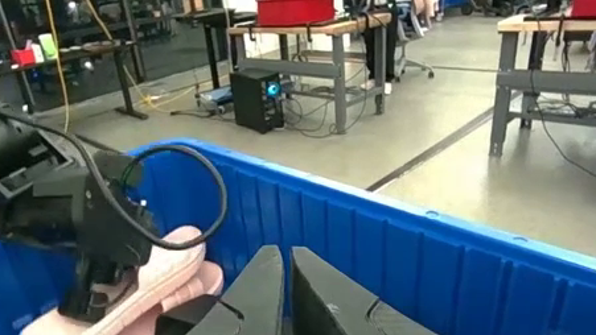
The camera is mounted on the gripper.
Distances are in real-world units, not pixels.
How distant is the point at (303,133) from the point at (68,57)?

~2.37 m

How much further away from here is the point at (3,4) than the point at (546,23)?

~1.46 m

Let me know the depth of the point at (378,156).

~3.21 m

How far apart are the point at (3,4) and the point at (455,141) in real space, point to point?

~4.35 m

How far back from the lens is the point at (329,278)?

~0.08 m

Check which of the point at (68,57) and the point at (455,141) is farther from the camera.

The point at (68,57)

camera to the point at (303,133) distance pls

~3.75 m

